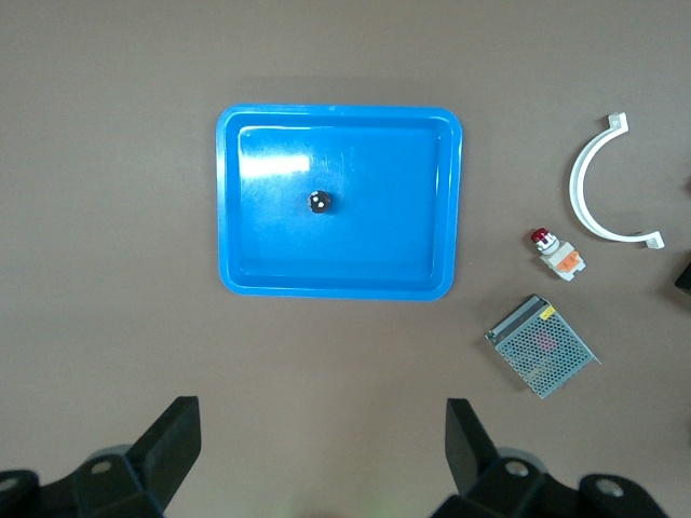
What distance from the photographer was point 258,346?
64.3 centimetres

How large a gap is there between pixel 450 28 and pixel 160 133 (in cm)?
43.1

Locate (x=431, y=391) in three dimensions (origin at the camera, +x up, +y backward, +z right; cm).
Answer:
(-19.8, -64.8, 12.8)

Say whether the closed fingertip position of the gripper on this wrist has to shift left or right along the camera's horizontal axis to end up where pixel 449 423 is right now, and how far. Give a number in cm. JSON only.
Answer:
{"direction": "right", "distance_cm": 4.5}

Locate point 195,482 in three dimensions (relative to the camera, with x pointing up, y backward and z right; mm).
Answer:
(-361, -683, -251)

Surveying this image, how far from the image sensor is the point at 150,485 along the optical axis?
0.375 feet

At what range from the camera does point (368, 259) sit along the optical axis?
61.7cm

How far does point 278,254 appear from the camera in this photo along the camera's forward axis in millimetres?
619

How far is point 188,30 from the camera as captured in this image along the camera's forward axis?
0.574 m

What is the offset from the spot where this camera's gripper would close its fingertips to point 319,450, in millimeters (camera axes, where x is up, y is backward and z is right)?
(-237, -504, -38)

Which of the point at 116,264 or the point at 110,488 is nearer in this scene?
the point at 110,488

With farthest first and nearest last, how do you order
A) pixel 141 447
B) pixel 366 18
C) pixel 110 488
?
1. pixel 366 18
2. pixel 141 447
3. pixel 110 488

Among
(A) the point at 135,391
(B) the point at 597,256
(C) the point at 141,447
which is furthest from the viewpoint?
(A) the point at 135,391

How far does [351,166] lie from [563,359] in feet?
1.347

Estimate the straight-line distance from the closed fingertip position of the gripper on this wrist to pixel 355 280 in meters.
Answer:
0.456

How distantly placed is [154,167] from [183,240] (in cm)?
11.1

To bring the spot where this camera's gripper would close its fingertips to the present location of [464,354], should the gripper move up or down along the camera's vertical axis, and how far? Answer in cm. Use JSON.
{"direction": "down", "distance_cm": 7.7}

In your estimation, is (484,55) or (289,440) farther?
(289,440)

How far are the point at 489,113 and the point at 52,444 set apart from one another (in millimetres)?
852

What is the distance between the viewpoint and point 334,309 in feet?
2.071

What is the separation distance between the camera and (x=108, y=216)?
61.6 cm

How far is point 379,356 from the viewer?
2.104ft

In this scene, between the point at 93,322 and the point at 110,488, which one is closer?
the point at 110,488

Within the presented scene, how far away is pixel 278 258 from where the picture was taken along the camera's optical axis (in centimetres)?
62.0

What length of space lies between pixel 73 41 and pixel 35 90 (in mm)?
90

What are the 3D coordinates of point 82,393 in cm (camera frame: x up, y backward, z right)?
(-20.7, -66.1, -42.5)

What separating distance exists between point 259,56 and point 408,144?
0.787 feet
